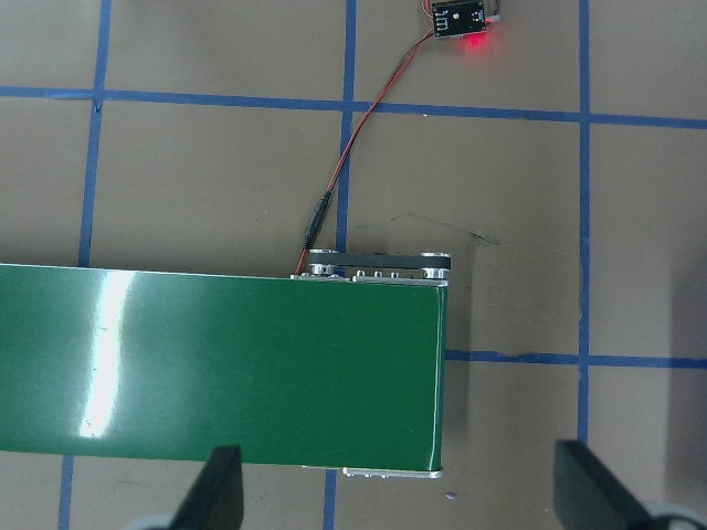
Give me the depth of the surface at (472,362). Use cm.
48.7 centimeters.
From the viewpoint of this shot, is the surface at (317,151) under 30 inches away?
Yes.
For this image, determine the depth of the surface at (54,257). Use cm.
47.9 centimeters.
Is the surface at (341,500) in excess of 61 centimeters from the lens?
No.
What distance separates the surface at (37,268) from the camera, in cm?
41.1 centimeters.
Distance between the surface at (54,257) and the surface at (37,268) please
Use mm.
74 millimeters.
